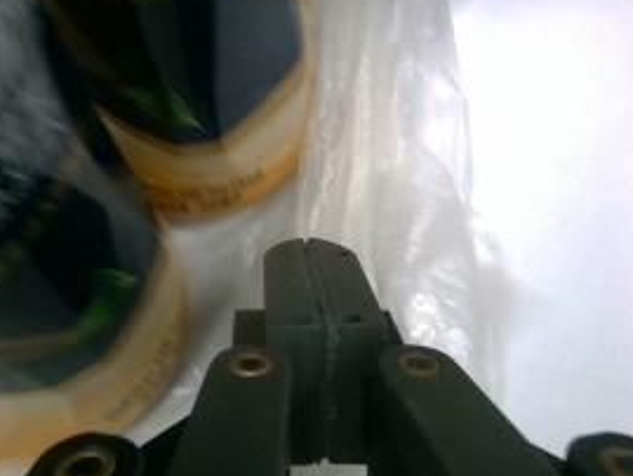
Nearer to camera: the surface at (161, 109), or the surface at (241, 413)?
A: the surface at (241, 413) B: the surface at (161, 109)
A: the surface at (241, 413)
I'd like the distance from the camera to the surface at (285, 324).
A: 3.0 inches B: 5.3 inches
A: 3.0 inches
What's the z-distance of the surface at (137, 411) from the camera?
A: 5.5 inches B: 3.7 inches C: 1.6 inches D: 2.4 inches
B: 3.7 inches
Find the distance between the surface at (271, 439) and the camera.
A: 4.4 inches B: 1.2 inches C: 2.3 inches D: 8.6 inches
C: 2.3 inches
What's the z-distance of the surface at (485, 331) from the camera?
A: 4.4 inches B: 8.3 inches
A: 4.4 inches
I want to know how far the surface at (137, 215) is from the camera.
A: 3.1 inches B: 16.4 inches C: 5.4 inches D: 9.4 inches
A: 3.1 inches
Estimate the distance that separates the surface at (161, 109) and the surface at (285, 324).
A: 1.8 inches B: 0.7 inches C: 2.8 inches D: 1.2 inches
A: 1.8 inches
